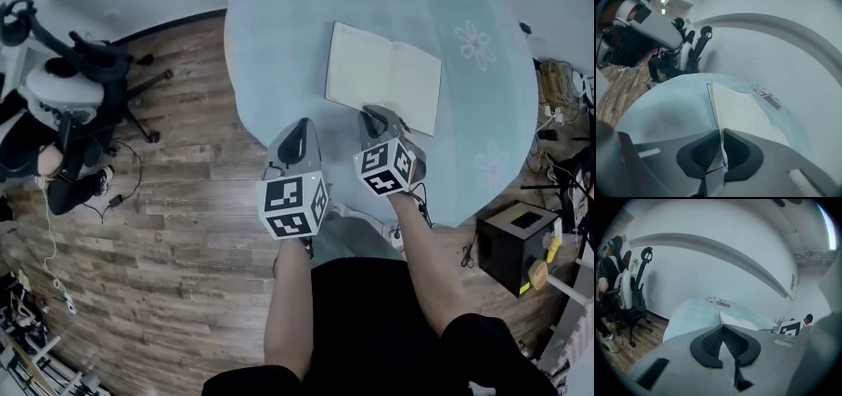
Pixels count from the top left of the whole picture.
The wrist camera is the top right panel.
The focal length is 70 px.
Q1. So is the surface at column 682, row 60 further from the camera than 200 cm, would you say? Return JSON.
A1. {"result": false}

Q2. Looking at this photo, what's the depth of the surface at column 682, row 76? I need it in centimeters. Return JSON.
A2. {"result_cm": 27.8}

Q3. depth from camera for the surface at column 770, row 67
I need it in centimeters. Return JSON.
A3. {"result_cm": 57.4}

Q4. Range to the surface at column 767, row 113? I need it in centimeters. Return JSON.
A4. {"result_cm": 28.1}

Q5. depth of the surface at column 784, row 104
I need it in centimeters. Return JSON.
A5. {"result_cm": 52.6}

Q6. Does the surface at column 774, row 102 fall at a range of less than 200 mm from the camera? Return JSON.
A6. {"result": false}

